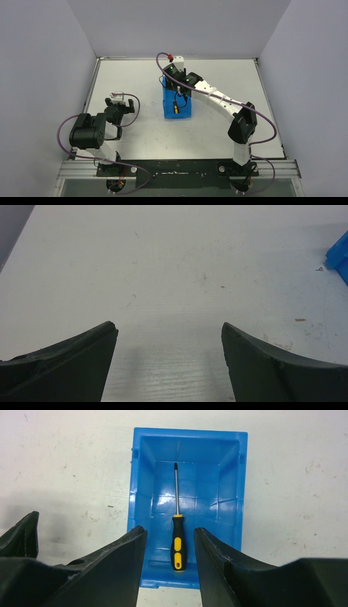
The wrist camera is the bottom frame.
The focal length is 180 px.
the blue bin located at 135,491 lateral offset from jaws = Left 1.8 inches
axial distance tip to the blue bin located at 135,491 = 3.5 inches
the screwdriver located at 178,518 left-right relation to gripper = Right
